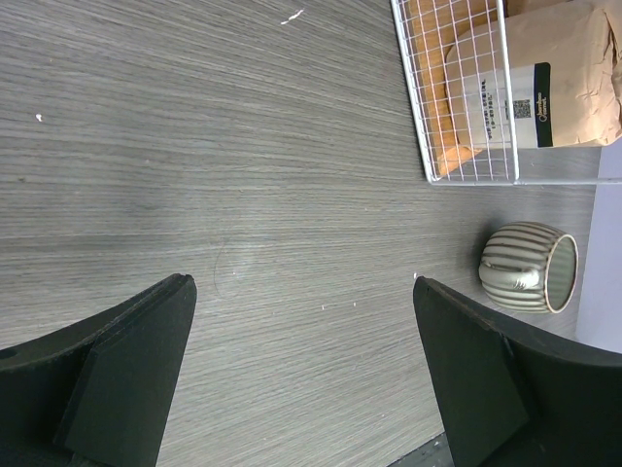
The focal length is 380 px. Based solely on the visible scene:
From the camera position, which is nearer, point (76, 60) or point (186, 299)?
point (186, 299)

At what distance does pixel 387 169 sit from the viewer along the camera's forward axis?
0.317 meters

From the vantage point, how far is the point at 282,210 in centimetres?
25.6

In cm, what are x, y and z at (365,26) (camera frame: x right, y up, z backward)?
(4.1, 15.8, -28.6)

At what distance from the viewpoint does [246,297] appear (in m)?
0.246

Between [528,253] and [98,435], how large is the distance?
1.309 ft

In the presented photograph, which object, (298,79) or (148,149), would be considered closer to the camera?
(148,149)

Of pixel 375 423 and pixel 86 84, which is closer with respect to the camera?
pixel 86 84

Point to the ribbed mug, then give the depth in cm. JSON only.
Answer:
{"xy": [528, 268], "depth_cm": 37.4}

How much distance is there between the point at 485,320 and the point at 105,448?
0.309ft

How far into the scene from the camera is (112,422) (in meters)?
0.083

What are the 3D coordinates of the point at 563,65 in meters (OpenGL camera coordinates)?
(0.170, 0.115, -0.255)

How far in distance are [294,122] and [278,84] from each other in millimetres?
26

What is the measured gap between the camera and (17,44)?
16.3cm

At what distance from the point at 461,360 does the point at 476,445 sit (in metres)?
0.021

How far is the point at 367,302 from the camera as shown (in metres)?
0.320

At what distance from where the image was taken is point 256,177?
0.242 m

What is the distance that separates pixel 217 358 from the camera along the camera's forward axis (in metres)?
0.238
